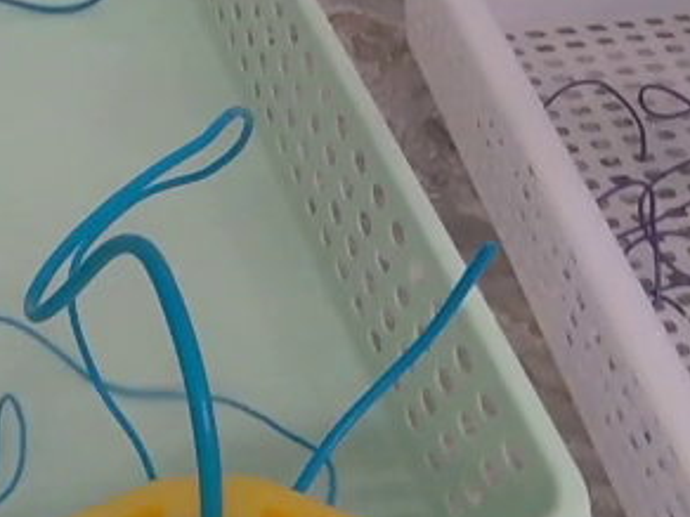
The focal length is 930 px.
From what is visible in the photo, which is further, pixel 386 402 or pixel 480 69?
pixel 386 402

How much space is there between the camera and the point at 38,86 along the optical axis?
375 mm

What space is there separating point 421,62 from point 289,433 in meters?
0.18

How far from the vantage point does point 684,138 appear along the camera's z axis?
16.85 inches

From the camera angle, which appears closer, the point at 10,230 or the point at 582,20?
the point at 10,230

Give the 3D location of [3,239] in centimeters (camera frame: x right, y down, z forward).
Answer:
(-12.8, -0.7, 33.6)

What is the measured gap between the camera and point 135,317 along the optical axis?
332mm

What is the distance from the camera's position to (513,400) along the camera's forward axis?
0.849 feet

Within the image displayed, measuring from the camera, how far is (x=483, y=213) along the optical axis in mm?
391

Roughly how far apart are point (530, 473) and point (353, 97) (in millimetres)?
125

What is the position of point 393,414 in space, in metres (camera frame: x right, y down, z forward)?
(0.015, 0.053, 0.327)

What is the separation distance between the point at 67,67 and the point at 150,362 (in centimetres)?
14.2

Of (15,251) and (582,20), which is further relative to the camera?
(582,20)

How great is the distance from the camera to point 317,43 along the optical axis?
1.037 ft

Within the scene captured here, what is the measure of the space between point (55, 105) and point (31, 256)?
74mm

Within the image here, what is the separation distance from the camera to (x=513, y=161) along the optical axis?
1.057ft

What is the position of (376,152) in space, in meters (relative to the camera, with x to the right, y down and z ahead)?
(0.010, -0.034, 0.295)

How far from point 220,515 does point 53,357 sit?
0.830 ft

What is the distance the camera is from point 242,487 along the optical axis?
0.09 m

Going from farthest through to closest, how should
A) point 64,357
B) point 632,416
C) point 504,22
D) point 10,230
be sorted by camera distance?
point 504,22
point 10,230
point 64,357
point 632,416

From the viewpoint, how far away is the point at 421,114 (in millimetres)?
413

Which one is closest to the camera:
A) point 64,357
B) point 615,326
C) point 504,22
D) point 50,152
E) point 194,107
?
point 615,326

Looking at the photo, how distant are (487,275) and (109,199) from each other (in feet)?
0.49
